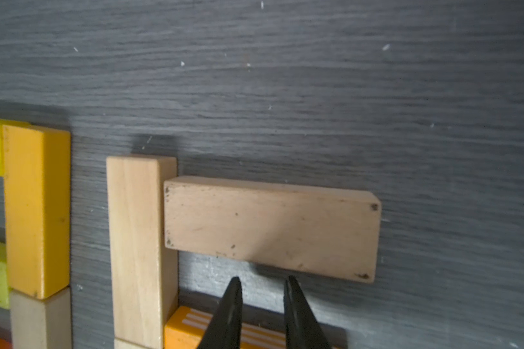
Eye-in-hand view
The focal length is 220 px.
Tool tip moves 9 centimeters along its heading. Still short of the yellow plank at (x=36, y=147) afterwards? Nope
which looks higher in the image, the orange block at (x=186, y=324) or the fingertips The fingertips
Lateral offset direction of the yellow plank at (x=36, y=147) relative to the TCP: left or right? Left
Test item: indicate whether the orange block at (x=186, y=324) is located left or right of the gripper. Left
